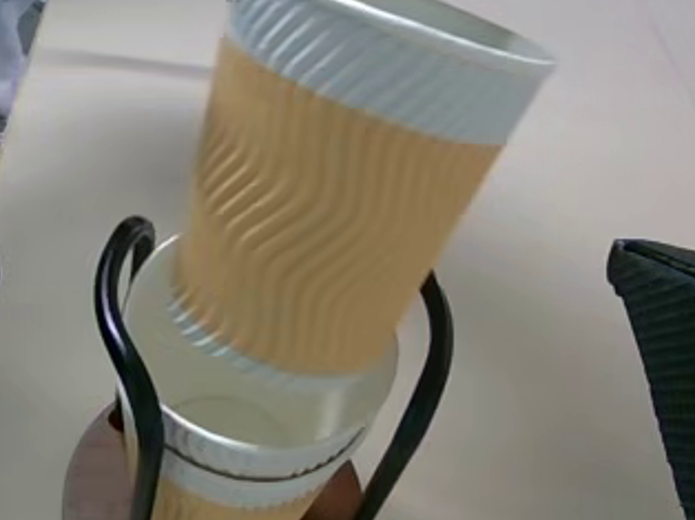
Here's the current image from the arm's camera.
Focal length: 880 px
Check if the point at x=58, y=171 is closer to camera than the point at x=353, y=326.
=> No
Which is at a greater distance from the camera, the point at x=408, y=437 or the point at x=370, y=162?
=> The point at x=408, y=437
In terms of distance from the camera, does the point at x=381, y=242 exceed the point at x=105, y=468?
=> No
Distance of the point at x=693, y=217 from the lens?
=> 48.4 centimetres
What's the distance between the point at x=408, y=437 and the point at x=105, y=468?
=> 12.4 centimetres
